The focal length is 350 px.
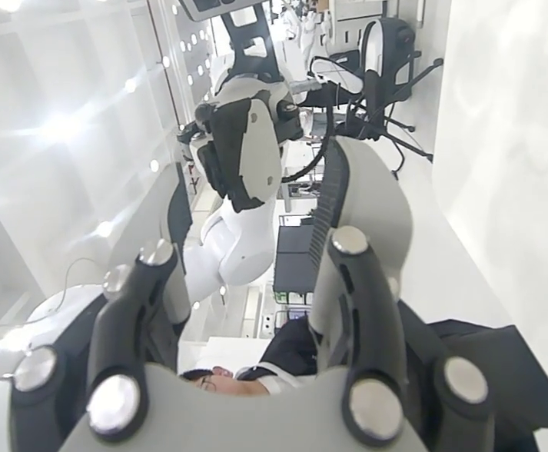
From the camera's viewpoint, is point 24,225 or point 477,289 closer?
point 477,289

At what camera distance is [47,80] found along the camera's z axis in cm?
401.3

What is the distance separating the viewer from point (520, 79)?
297 mm

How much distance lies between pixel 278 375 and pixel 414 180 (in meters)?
2.584

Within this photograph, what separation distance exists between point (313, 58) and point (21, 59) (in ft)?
12.163

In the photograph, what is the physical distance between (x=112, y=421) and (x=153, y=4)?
7333 millimetres

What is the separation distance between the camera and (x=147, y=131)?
18.953ft

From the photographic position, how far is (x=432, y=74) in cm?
234.5

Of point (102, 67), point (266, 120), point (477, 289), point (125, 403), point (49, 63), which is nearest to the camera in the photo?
point (125, 403)

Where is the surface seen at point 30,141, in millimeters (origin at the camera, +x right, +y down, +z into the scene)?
(-3104, -1074, 3974)

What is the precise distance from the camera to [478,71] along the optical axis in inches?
14.27

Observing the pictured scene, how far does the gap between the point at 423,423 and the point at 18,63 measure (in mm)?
5264

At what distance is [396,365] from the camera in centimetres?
7.2

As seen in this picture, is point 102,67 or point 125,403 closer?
point 125,403

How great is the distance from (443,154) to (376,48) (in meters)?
2.529

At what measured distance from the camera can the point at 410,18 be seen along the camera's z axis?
99.61 inches

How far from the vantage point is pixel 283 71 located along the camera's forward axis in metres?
0.290

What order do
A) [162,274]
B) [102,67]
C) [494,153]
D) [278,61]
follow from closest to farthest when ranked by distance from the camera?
1. [162,274]
2. [278,61]
3. [494,153]
4. [102,67]

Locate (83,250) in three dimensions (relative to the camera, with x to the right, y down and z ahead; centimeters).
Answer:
(-278.1, 32.3, 489.1)

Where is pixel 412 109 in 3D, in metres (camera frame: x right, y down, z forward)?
(1.158, -1.006, 2.844)

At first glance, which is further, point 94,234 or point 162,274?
point 94,234

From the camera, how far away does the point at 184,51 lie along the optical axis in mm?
5990

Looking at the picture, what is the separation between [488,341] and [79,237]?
204.03 inches
